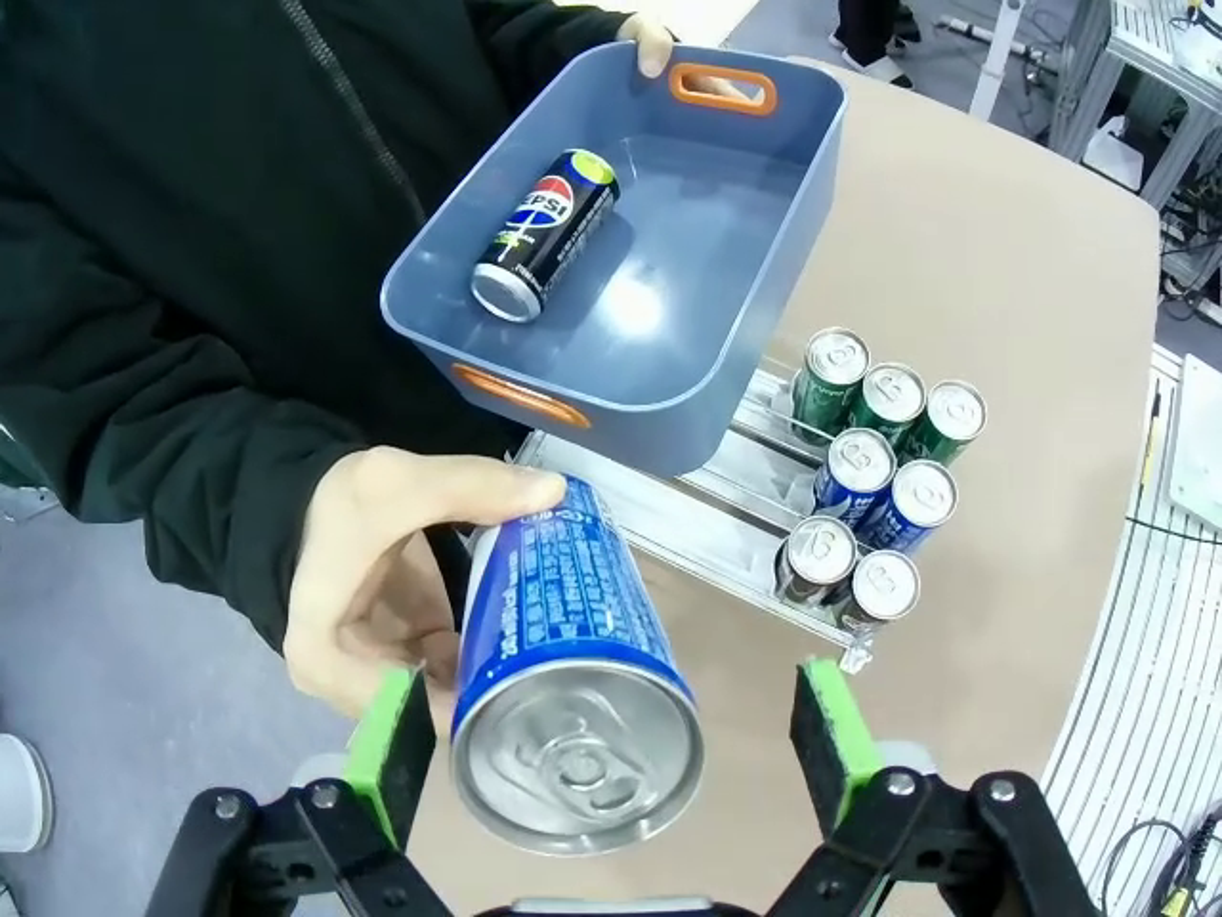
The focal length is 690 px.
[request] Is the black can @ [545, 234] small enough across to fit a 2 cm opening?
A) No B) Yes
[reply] A) No
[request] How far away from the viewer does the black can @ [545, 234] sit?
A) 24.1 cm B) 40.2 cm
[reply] B) 40.2 cm
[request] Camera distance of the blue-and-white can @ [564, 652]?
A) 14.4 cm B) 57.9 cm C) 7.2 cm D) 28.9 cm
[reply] A) 14.4 cm
